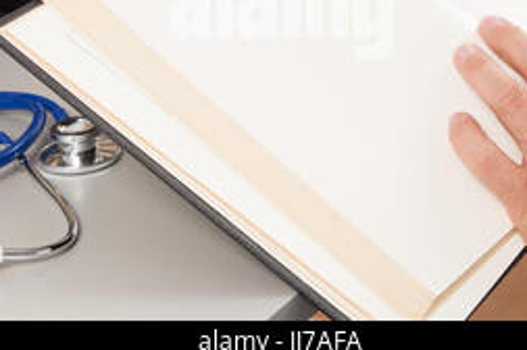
[request] Give me the longest visible dimension of the stethoscope chest piece seen at [78, 148]. Report lengths in cm.
[reply] 4.7 centimetres
[request] Work out how far the stethoscope chest piece seen at [78, 148] is from the camera's viewpoint. Report lengths in cm.
[reply] 85.3 centimetres
